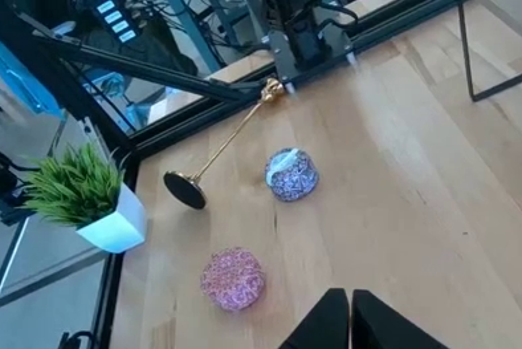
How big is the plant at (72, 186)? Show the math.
True size ≈ 10.1 cm
Edge pixels: (65, 225), (81, 146)
Size in pixels = √((81 − 65)² + (225 − 146)²) = 81 px
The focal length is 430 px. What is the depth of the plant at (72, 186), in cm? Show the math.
Distance from the camera = focal length × true size ÷ size in pixels = 430 × 10.1 ÷ 81 = 53.6 cm
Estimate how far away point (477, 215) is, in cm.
41.1
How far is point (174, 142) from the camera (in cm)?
74.2
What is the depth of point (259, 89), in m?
0.701
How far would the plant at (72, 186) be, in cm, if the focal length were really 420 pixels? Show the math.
Distance from the camera = focal length × true size ÷ size in pixels = 420 × 10.1 ÷ 81 = 52.4 cm
